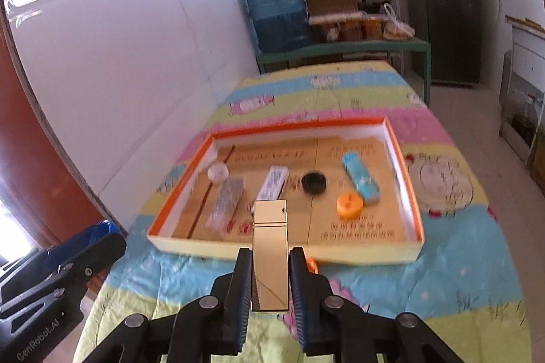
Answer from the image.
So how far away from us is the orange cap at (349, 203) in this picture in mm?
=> 258
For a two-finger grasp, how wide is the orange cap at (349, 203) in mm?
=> 30
